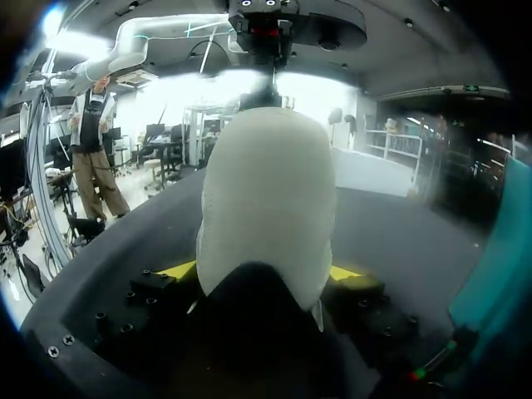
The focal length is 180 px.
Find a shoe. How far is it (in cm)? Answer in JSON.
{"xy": [267, 209], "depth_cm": 6.3}
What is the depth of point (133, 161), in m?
4.015
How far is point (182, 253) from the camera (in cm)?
15.6
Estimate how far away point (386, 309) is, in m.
0.050
